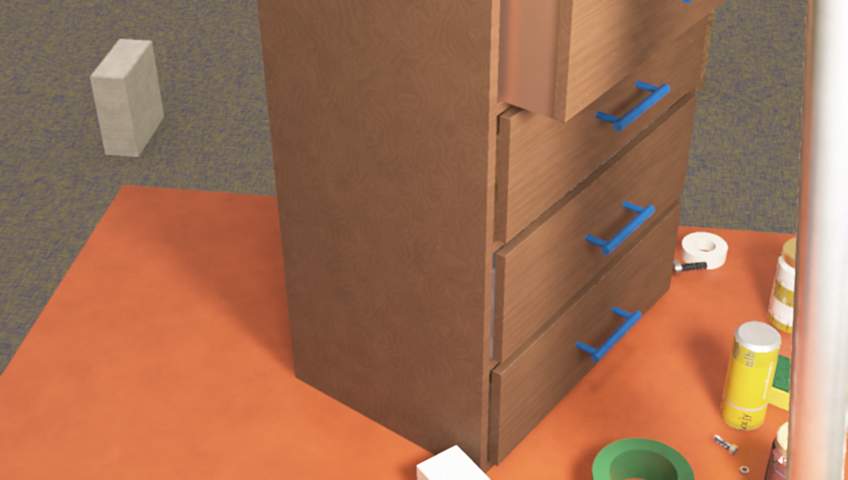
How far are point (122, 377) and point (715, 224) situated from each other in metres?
2.085

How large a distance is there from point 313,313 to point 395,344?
0.128 meters

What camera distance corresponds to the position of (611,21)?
3.500 feet

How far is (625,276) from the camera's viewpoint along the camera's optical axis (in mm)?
1486

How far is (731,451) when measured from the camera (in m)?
1.398

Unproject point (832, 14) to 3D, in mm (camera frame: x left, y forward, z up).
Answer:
(-288, 836, 159)

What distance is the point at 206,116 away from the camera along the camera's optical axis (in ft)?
12.255

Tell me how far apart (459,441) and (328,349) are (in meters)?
0.201

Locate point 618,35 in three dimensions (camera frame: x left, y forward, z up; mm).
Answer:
(-178, 1088, 188)

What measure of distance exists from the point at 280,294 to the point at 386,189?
47.6cm

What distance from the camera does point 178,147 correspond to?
3.585 m

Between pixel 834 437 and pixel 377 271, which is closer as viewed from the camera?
pixel 834 437

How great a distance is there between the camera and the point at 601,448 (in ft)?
4.644

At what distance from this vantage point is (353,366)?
4.681 feet

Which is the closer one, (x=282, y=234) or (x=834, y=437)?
(x=834, y=437)

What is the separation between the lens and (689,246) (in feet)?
5.611

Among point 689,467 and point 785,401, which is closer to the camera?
point 689,467
